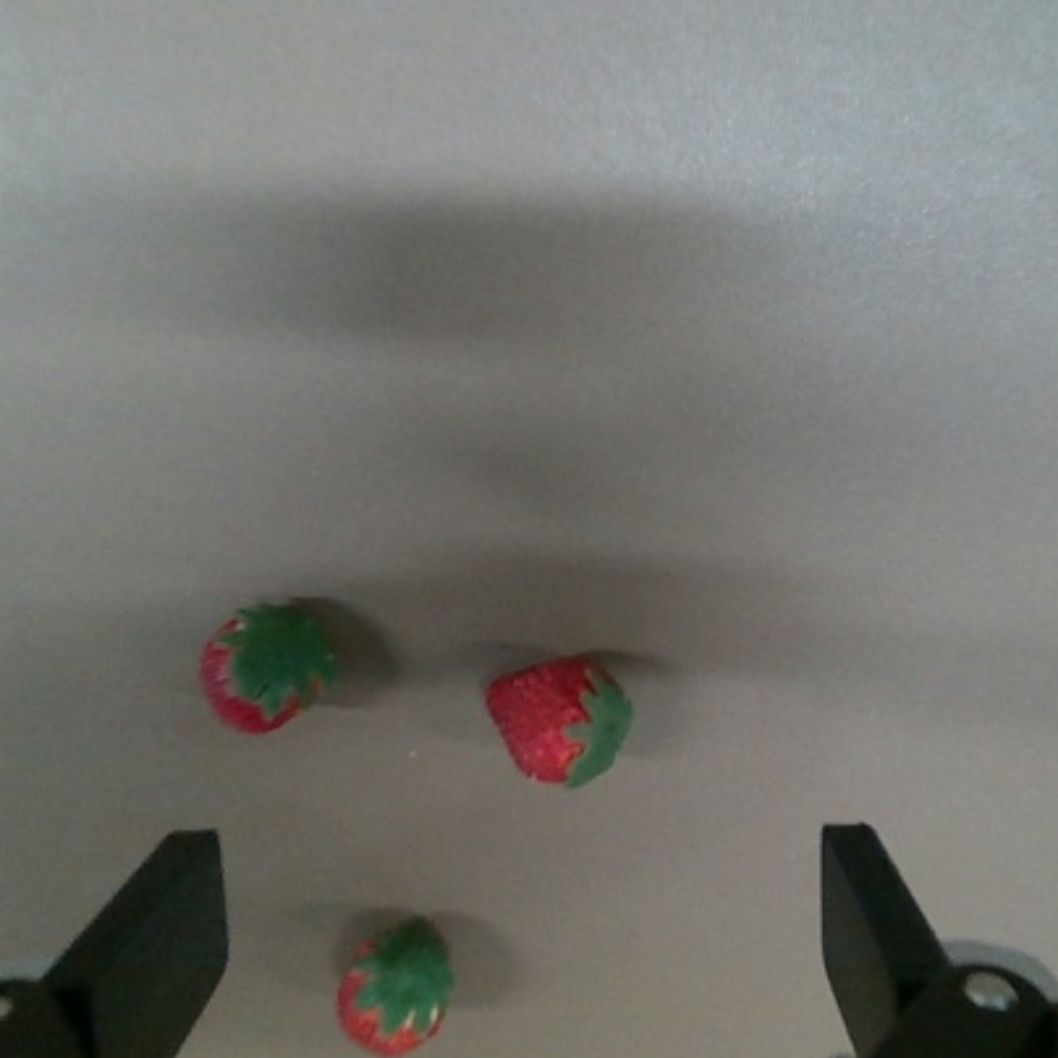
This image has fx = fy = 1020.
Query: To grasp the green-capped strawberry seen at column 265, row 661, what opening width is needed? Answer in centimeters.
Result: 3.3cm
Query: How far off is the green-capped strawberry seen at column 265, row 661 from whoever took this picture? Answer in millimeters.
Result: 260mm
